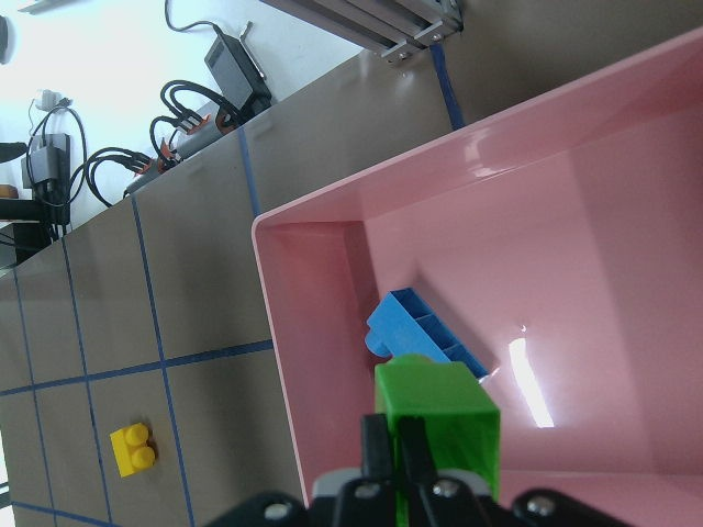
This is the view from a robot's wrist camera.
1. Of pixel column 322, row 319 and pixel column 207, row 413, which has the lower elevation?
pixel column 207, row 413
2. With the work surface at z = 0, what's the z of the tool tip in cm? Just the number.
24.2
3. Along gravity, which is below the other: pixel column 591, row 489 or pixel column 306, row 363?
pixel column 591, row 489
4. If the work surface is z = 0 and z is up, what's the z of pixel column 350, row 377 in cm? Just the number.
3.2
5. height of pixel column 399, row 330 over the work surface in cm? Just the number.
3.7
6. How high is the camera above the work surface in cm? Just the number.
37.1
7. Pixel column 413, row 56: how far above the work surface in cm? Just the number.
0.0
